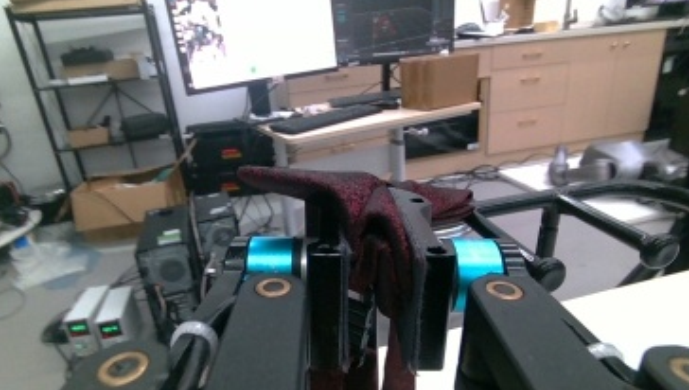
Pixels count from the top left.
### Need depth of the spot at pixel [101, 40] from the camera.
2.47 metres

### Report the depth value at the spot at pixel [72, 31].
2.42 metres

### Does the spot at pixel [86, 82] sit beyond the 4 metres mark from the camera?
No

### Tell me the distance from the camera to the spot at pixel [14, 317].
1.56 metres

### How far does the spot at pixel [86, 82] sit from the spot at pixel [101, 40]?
0.32 metres

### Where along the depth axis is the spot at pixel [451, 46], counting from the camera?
1.78 metres

